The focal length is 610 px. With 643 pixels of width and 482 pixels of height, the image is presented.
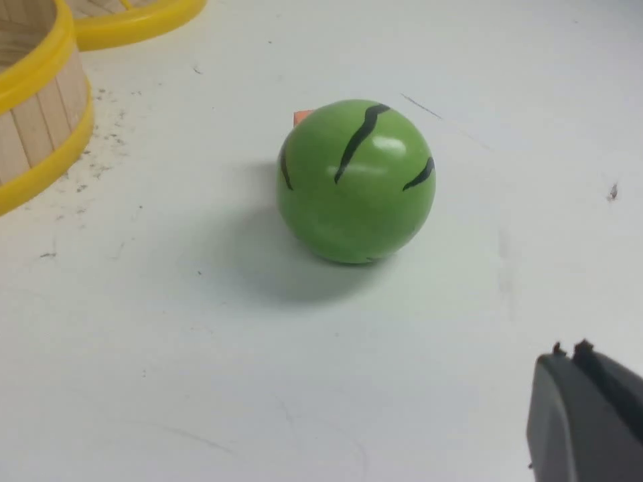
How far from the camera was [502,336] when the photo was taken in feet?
0.883

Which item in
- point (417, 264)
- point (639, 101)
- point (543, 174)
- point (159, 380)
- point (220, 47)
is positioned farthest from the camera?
point (220, 47)

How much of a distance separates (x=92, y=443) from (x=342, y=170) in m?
0.142

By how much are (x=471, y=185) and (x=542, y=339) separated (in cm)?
11.4

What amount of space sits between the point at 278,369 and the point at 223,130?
187 millimetres

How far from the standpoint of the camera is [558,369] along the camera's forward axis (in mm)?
100

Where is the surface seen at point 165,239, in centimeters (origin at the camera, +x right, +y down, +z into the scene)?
(-7.9, 0.0, 30.8)

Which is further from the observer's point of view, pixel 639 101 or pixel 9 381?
pixel 639 101

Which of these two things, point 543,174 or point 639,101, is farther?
point 639,101

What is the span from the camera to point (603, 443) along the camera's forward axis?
0.083m

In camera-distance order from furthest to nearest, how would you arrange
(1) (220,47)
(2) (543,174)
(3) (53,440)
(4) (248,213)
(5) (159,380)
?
(1) (220,47) → (2) (543,174) → (4) (248,213) → (5) (159,380) → (3) (53,440)

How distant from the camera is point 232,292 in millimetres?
282

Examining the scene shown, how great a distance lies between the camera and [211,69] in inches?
17.46

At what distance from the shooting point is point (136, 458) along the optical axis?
0.221 meters

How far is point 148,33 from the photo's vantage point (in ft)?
1.544

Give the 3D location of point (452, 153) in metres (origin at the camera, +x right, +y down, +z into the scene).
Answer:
(0.081, -0.054, 0.375)

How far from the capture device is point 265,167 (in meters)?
0.358

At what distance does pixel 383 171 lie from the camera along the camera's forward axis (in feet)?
0.827

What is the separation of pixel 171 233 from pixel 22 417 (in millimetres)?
113

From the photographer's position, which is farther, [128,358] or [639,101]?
[639,101]

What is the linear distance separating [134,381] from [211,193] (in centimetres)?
12.5

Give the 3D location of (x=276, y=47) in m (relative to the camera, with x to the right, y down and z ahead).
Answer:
(-0.034, -0.150, 0.475)

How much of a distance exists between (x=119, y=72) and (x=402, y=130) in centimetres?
25.6
